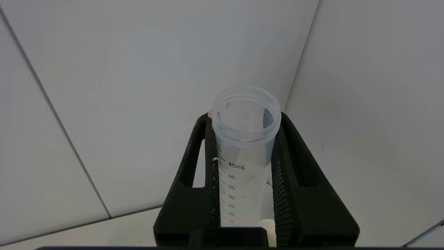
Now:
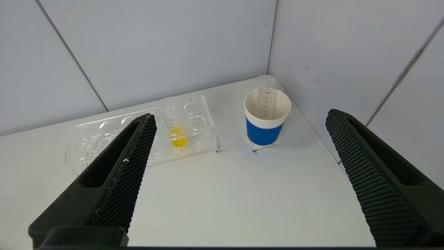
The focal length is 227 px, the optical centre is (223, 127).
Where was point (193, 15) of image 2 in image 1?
hidden
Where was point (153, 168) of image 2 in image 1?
out of view
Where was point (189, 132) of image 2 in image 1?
out of view
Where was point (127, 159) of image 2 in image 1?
on the gripper
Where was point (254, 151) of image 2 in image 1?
out of view
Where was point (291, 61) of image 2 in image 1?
hidden
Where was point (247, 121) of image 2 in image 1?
out of view
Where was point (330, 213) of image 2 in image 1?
out of view
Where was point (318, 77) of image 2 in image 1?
hidden
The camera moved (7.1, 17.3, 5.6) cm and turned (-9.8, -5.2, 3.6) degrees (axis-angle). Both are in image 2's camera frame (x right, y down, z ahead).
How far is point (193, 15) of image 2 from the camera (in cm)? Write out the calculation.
Same point in image 1: hidden, so can't triangulate
Estimated depth ≈ 41.8 cm
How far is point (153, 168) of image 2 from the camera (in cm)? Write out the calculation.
Same point in image 1: out of view, so can't triangulate
Estimated depth ≈ 40.7 cm
